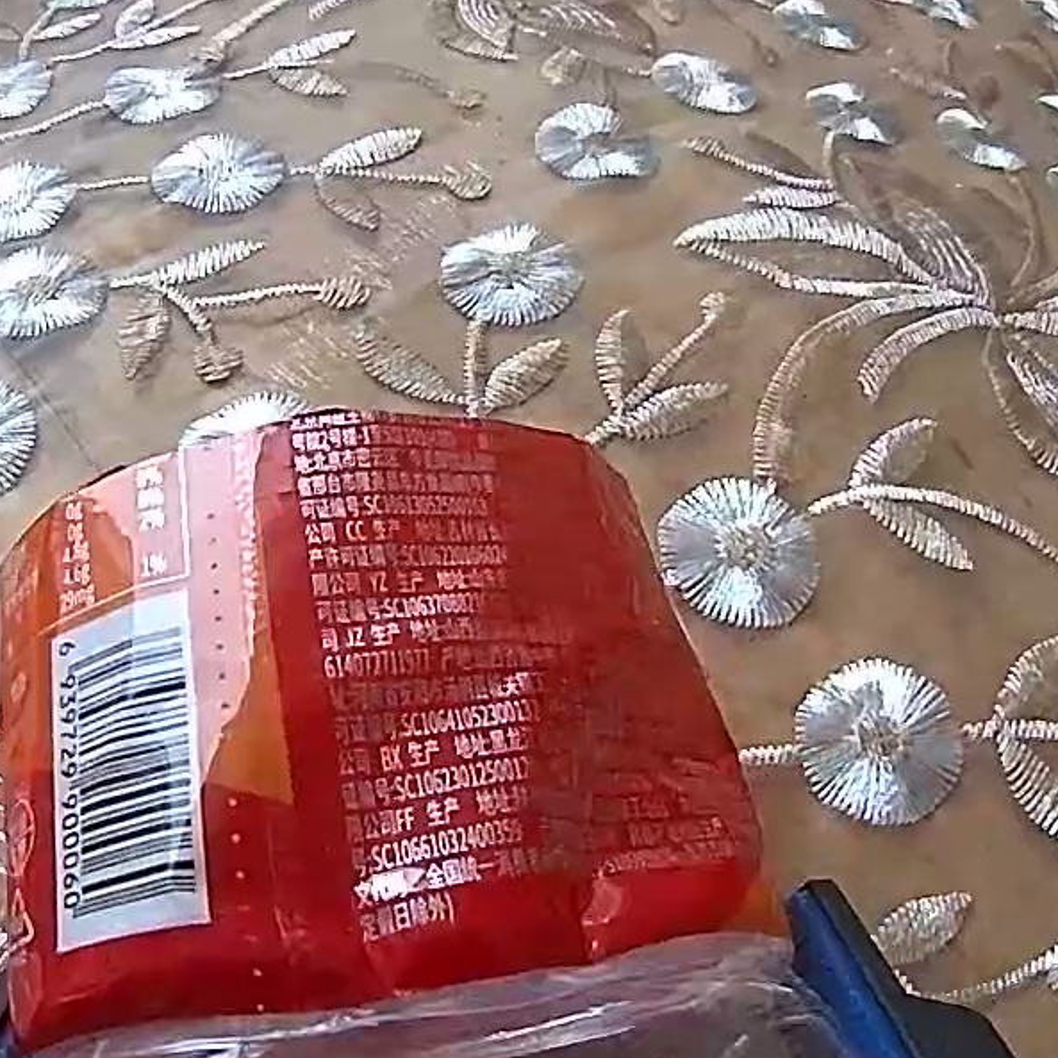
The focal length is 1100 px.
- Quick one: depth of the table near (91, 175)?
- 20.0 cm
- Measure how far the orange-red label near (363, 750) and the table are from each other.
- 15.9 cm
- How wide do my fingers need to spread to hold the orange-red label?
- 7.3 cm
